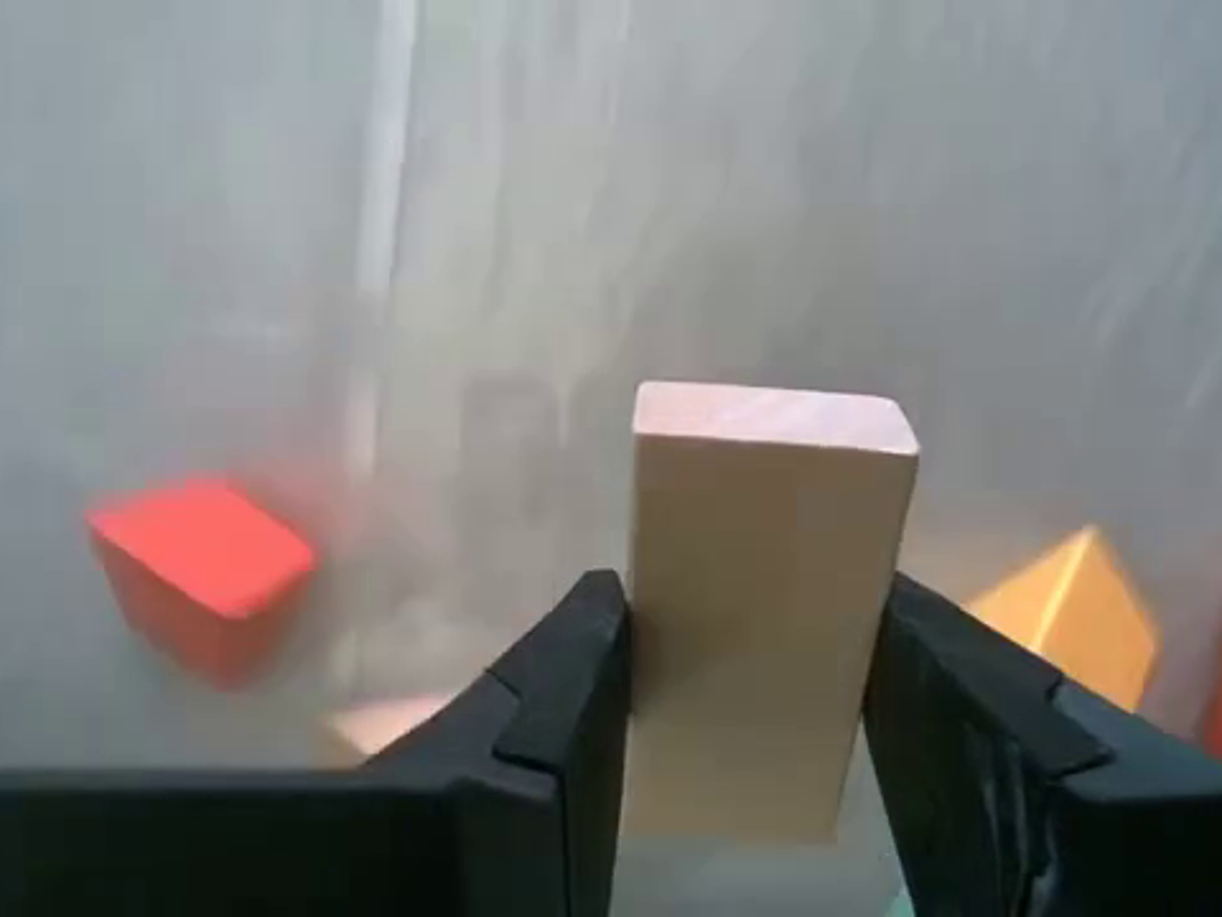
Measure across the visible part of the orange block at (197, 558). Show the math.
Actual size ≈ 3.6 cm
Endpoints: (144, 630), (243, 498)
Apparent size = √((243 − 144)² + (630 − 498)²) = 165 px
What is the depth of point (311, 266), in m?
0.166
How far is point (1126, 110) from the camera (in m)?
0.156
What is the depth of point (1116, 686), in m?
0.165
